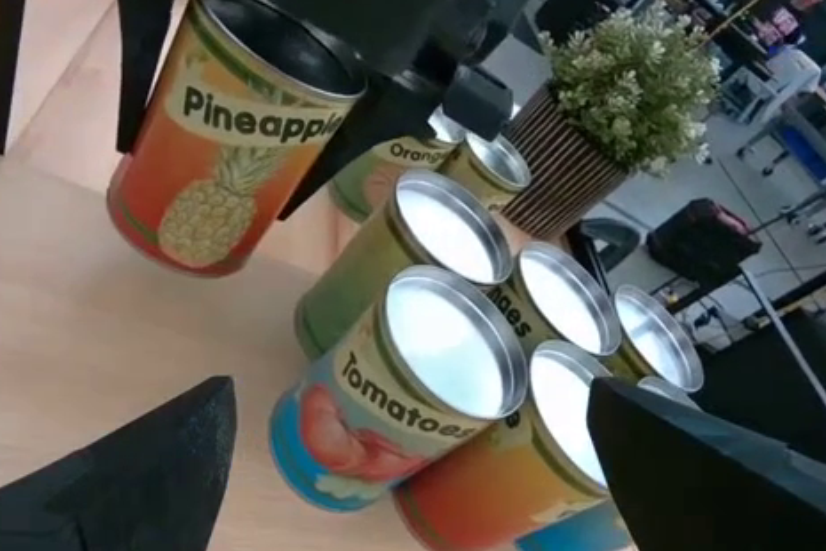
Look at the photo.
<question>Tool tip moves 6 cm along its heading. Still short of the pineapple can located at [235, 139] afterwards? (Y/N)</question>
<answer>Y</answer>
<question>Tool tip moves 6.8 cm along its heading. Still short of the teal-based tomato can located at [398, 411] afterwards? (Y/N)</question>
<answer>Y</answer>
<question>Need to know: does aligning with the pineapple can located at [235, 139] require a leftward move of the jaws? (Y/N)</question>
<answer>Y</answer>
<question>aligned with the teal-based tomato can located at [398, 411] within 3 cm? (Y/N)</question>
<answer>N</answer>
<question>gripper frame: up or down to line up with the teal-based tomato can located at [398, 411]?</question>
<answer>down</answer>
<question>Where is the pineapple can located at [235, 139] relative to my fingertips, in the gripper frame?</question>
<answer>left 5.7 cm, up 3.8 cm and forward 11.5 cm</answer>
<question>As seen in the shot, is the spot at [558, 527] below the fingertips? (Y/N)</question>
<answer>Y</answer>
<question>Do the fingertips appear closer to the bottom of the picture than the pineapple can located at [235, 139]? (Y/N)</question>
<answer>Y</answer>
